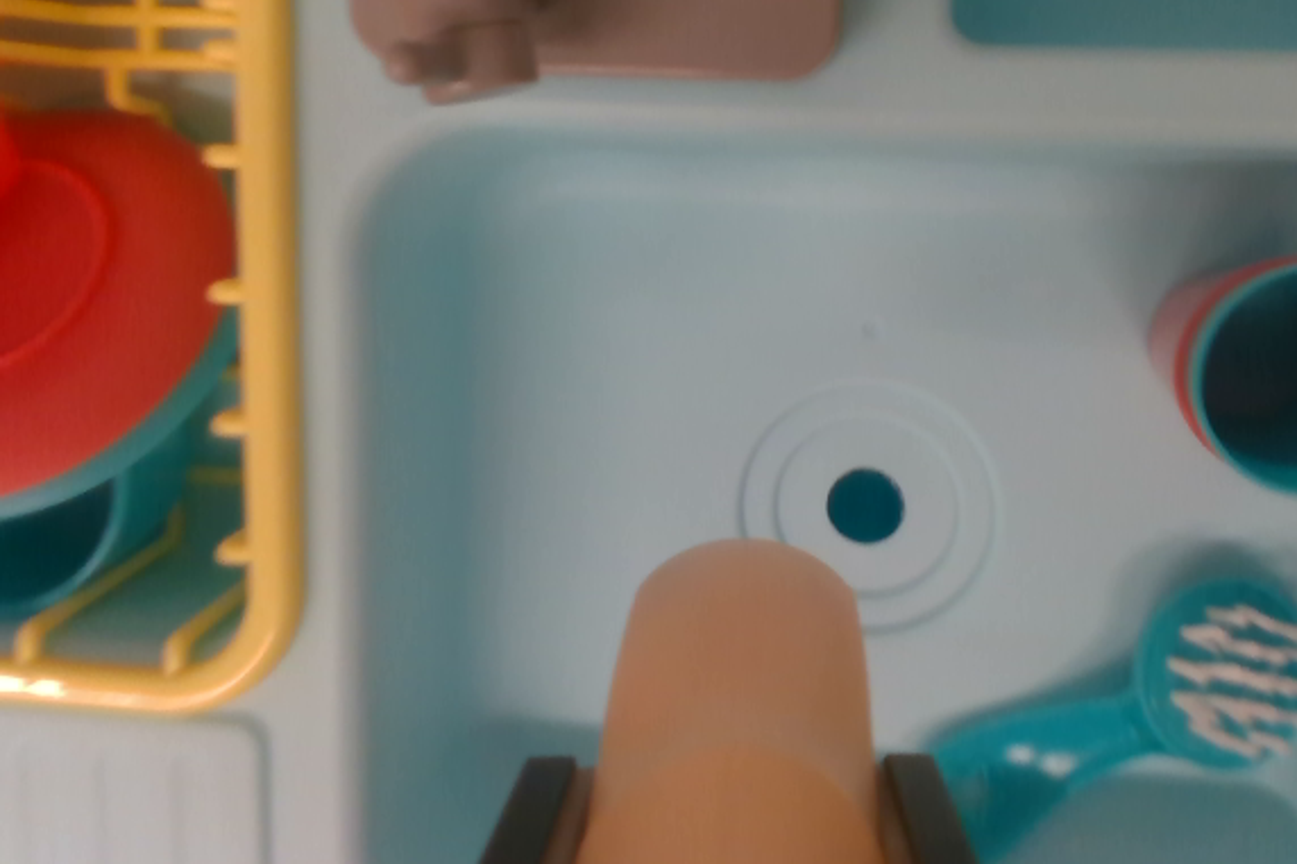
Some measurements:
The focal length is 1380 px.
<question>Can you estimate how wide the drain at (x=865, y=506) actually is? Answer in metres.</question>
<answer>0.018 metres</answer>
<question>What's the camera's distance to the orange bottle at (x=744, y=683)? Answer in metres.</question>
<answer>0.131 metres</answer>
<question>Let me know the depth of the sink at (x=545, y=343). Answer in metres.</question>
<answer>0.322 metres</answer>
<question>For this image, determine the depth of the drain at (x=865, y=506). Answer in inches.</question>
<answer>12.6 inches</answer>
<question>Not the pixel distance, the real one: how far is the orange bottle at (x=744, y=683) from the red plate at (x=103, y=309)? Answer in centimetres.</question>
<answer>19.6 centimetres</answer>
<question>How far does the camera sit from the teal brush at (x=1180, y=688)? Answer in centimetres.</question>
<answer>29.6 centimetres</answer>
